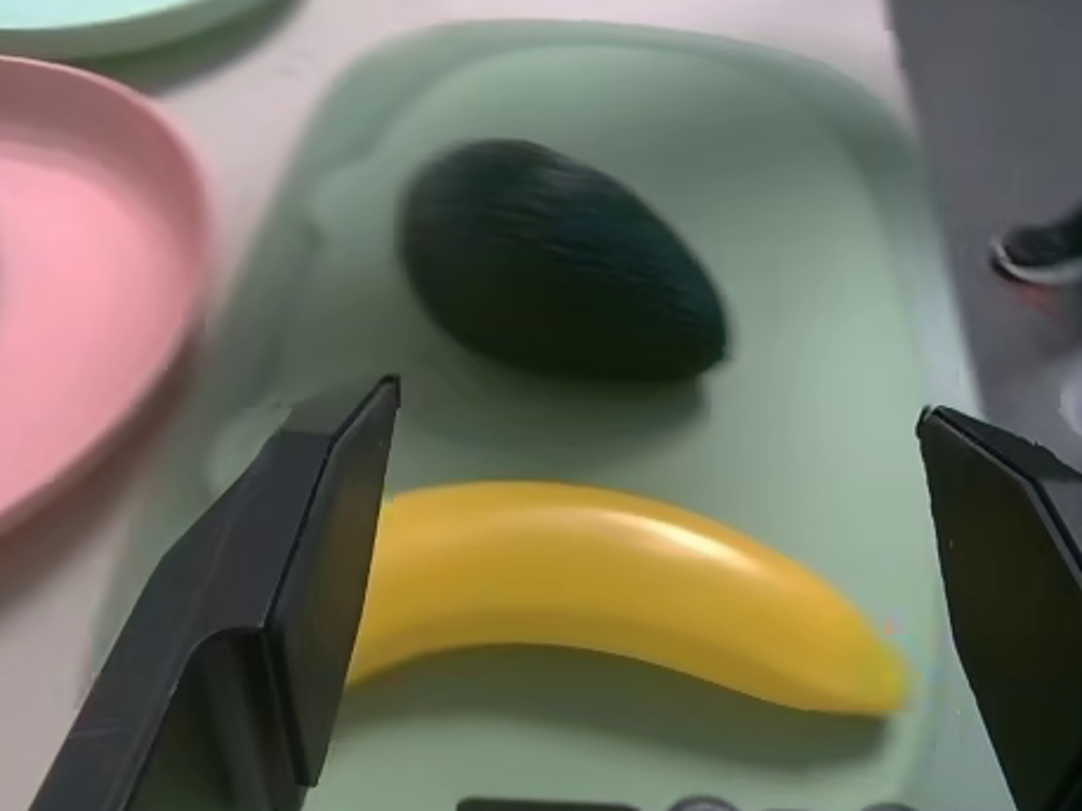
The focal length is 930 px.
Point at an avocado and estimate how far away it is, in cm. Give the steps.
Location: (538, 262)
Opposite edges: (404, 209), (726, 330)
Span in the image = sqrt((726 - 404)^2 + (330 - 209)^2) = 344 px
Real span: about 7.8 cm
Distance = focal length * real span / span in the image = 930 * 7.8 / 344 = 21.1 cm
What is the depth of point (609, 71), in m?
0.32
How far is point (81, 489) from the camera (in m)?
0.22
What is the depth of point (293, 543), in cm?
8.7
